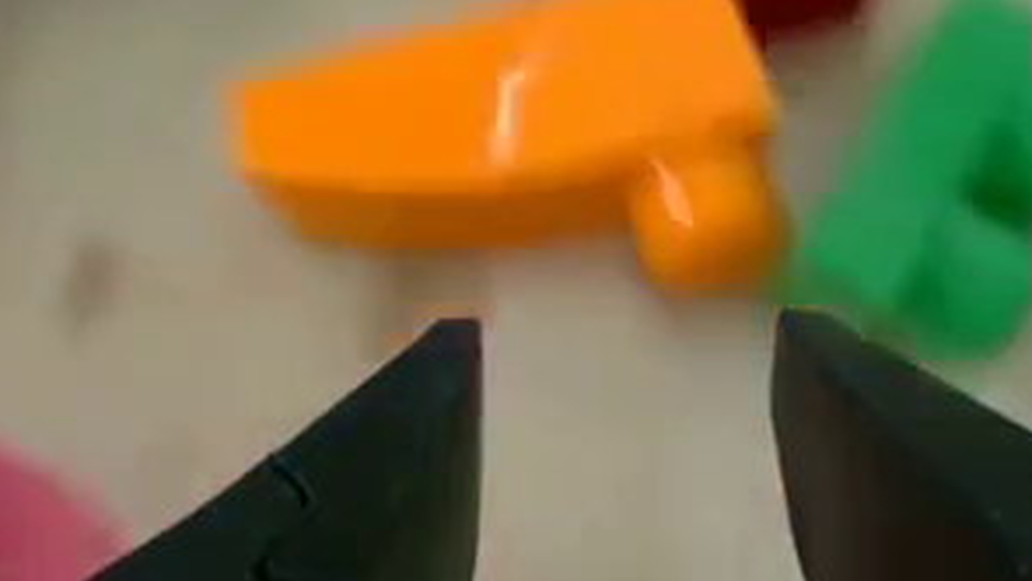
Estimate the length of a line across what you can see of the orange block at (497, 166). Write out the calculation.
Real span ≈ 9.2 cm
Edge pixels: (281, 212), (774, 109)
Apparent span = √((774 − 281)² + (212 − 109)²) = 504 px
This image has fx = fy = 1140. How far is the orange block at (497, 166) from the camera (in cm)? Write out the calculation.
Distance from the camera = focal length × real span / apparent span = 1140 × 9.2 / 504 = 20.8 cm
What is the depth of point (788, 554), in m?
0.195
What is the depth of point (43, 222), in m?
0.236
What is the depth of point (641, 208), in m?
0.202
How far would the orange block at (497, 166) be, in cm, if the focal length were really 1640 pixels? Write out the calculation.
Distance from the camera = focal length × real span / apparent span = 1640 × 9.2 / 504 = 29.9 cm
